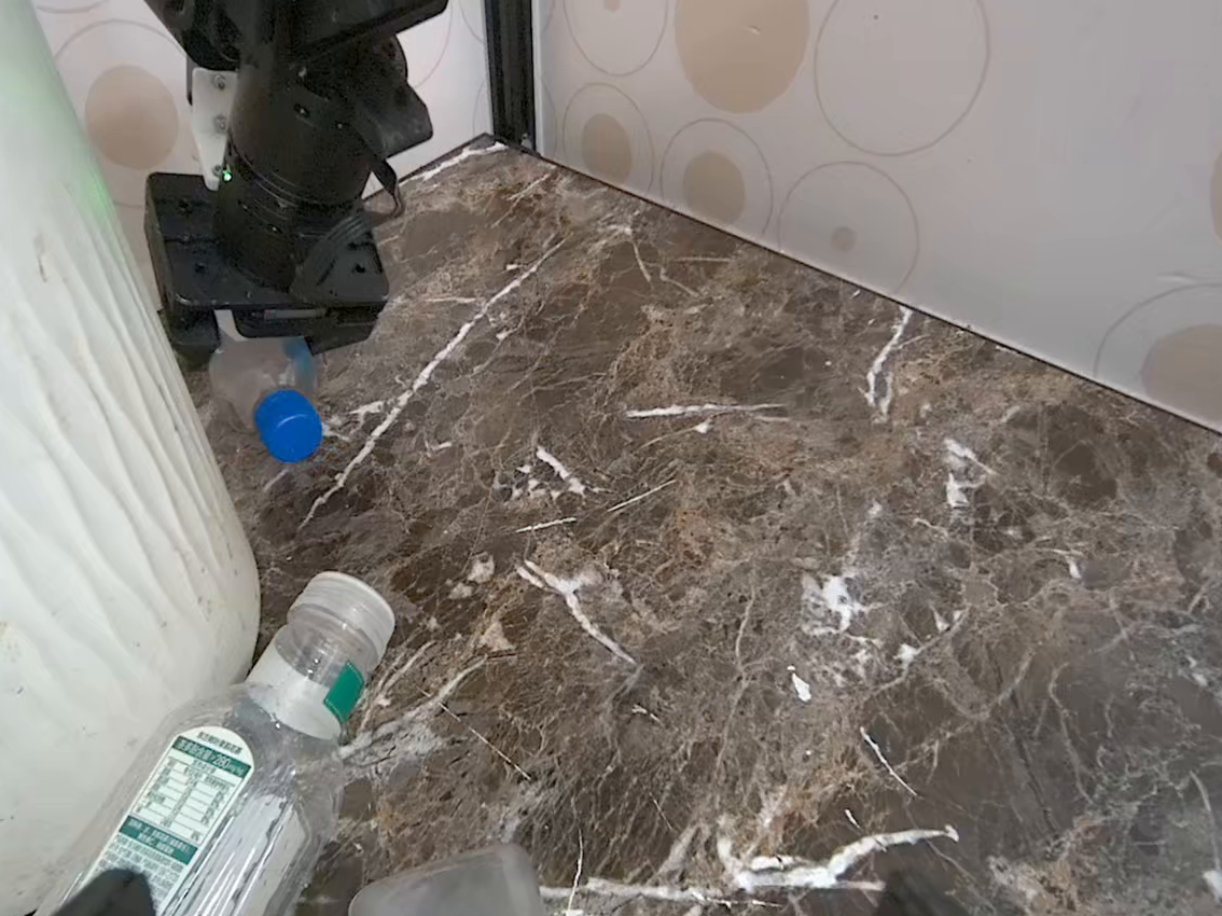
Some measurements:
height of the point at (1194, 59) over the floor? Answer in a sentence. It's 11.9 cm up.
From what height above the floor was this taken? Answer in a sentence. It's 27.9 cm up.
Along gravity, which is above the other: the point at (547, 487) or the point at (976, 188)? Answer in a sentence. The point at (976, 188) is higher.
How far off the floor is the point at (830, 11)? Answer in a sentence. Its height is 10.9 cm.
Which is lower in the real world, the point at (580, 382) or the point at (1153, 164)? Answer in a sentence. It's the point at (580, 382).
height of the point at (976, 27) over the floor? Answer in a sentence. Its height is 11.5 cm.
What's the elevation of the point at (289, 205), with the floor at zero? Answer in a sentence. Its height is 14.1 cm.
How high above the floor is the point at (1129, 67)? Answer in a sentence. It's 11.1 cm up.
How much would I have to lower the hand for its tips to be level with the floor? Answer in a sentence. The tips are 17.5 cm up.
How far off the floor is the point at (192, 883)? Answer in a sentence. It's 5.9 cm up.
